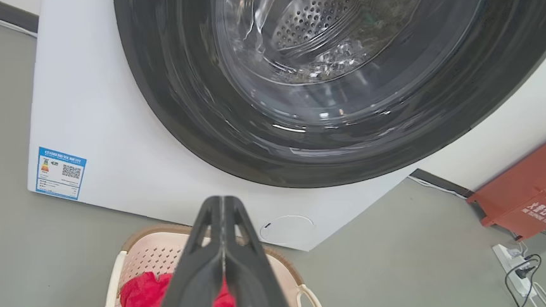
[request] depth of the orange-red box seen at (544, 184)
[reply] 1.116 metres
[request] Would you say point (529, 6) or point (105, 18) is farther from the camera?
[reply] point (529, 6)
[request] Give me the range from the camera to point (285, 69).
[reply] 0.385 metres
[request] Which object lies further away from the lens, point (26, 296) or point (521, 214)?
[reply] point (521, 214)
[request] Verify: point (375, 28) has smaller depth from the camera than point (292, 196). Reply YES or NO.
[reply] YES
[request] How much is the distance from the orange-red box seen at (544, 184) to point (292, 196)?
[reply] 1.054 metres
